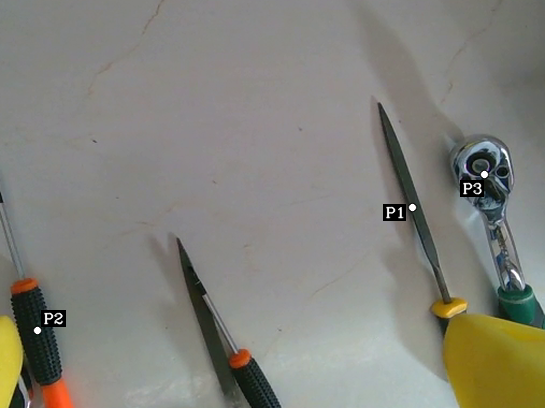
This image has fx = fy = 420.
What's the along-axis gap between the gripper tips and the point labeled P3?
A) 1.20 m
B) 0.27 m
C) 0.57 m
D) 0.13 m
D
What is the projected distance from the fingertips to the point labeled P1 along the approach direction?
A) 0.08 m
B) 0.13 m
B
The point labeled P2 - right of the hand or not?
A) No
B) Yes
A
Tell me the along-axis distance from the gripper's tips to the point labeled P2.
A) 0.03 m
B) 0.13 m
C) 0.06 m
C
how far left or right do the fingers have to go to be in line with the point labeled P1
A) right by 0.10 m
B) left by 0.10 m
A
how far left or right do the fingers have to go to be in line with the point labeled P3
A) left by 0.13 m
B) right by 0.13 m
B
